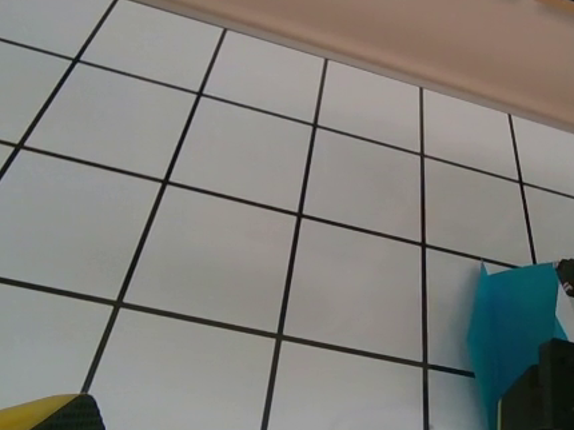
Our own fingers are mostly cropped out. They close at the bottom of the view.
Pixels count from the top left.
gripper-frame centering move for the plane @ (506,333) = Right: 4.2 inches / down: 6.1 inches
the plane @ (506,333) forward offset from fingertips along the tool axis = 9.0 inches
